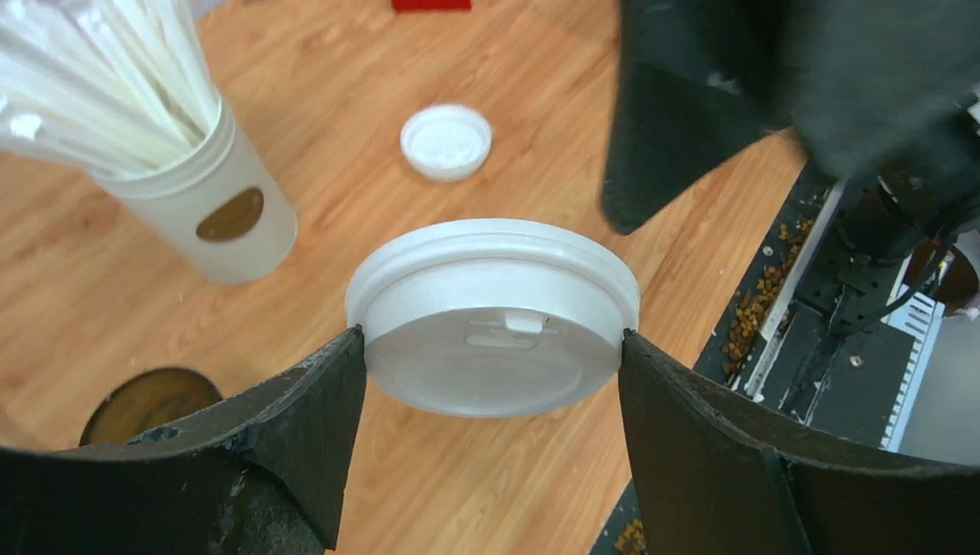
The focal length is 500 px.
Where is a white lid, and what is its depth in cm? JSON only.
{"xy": [492, 315], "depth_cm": 12.0}
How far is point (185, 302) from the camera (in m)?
0.45
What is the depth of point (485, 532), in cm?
37.1
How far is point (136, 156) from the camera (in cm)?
32.5
